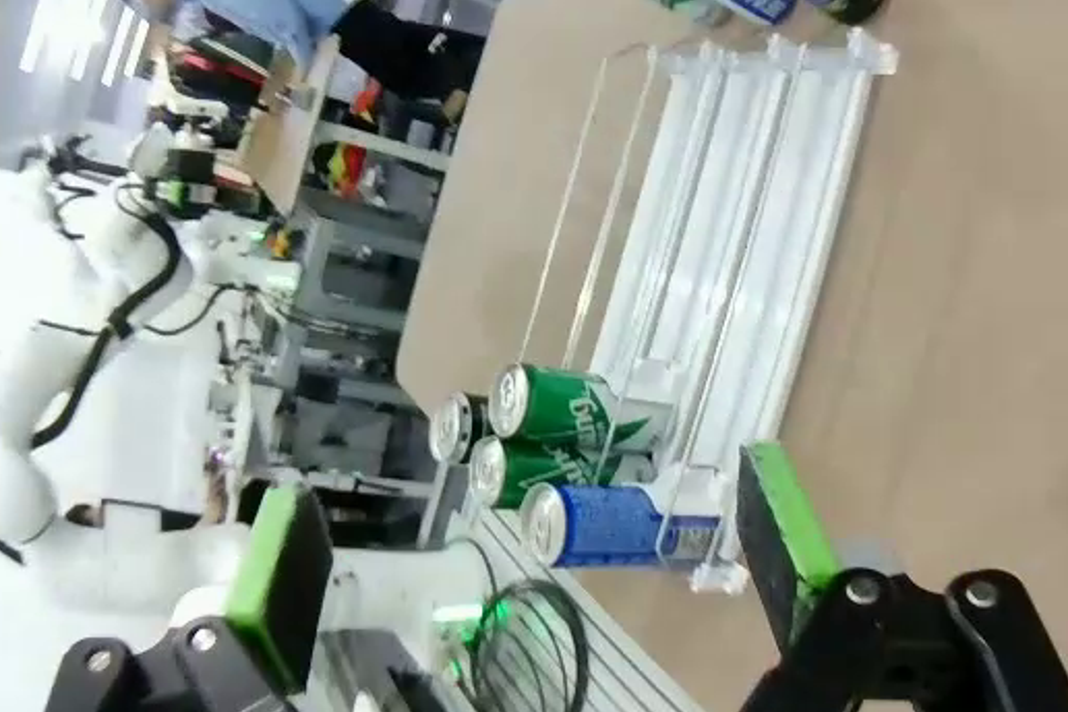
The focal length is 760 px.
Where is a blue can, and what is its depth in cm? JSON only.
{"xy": [574, 524], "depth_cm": 42.5}
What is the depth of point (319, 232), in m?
2.461
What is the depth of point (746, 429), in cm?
49.5
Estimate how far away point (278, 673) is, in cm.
9.8
